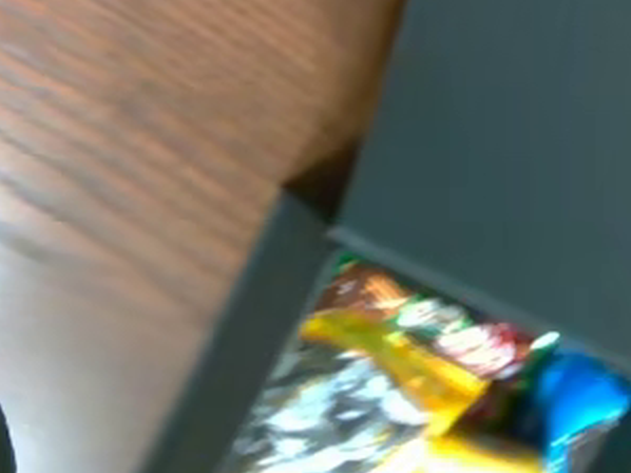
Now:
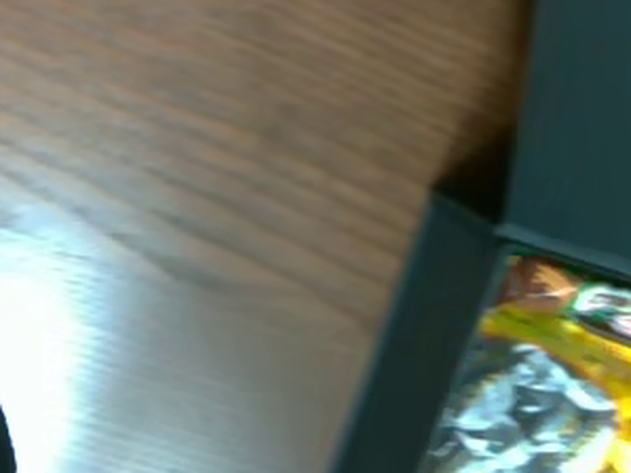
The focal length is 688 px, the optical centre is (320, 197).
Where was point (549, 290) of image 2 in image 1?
[379, 300]
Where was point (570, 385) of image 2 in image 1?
[388, 395]
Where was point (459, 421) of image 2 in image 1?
[272, 420]
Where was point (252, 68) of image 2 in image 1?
[113, 38]
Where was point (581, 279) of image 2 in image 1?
[411, 293]
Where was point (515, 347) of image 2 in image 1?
[340, 353]
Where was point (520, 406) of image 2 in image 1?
[336, 411]
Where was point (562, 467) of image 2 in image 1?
out of view
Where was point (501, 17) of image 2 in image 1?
[371, 30]
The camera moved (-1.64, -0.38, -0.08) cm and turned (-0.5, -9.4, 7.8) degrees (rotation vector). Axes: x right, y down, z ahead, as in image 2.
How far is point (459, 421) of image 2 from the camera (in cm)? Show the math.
In image 1: (272, 420)
Lens distortion: small
Without the rotation = (272, 420) rotated by (0.5, 9.4, -7.8) degrees = (415, 411)
Shift in x = 415 - 459 = -44 px
Pixels from centre = 415 - 320 = 95 px
Depth = (focal length * move right - pixels from centre * move ahead) / shift = (688 * (-1.64) - 95 * (-0.08)) / (-44) = (-1128.32 - (-7.6)) / (-44) = -1120.72 / (-44) = 25.5 cm
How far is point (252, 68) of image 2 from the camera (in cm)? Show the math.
In image 1: (113, 38)
Lens distortion: small
Without the rotation = (113, 38) rotated by (0.5, 9.4, -7.8) degrees = (212, 59)
Shift in x = 212 - 252 = -40 px
Pixels from centre = 212 - 320 = -108 px
Depth = (focal length * move right - pixels from centre * move ahead) / shift = (688 * (-1.64) - (-108) * (-0.08)) / (-40) = (-1128.32 - 8.64) / (-40) = -1136.96 / (-40) = 28.4 cm
